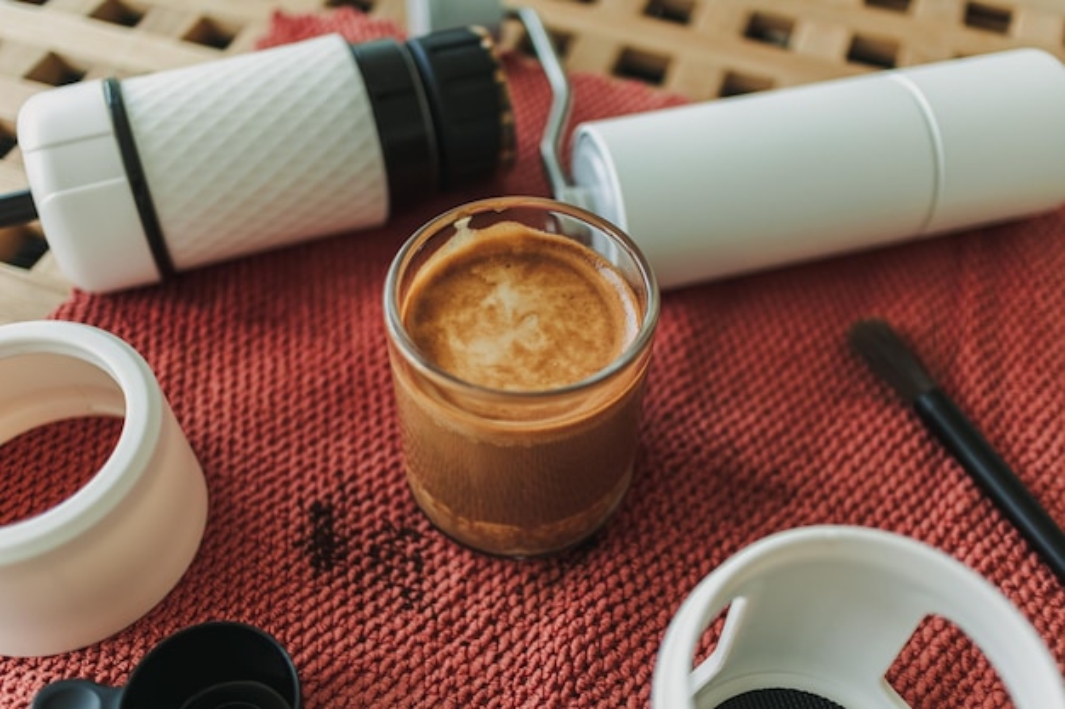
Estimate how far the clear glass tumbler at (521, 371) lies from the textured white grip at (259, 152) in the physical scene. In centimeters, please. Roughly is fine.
12 cm
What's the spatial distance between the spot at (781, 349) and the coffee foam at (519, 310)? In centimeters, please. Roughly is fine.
10 cm
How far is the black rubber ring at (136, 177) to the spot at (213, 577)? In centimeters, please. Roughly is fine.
12 cm
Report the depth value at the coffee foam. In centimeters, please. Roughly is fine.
43 cm
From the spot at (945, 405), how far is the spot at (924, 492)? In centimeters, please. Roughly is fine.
3 cm
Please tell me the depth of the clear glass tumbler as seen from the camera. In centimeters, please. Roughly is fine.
42 cm
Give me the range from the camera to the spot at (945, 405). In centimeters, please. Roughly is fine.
47 cm
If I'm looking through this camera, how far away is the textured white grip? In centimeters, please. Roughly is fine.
47 cm
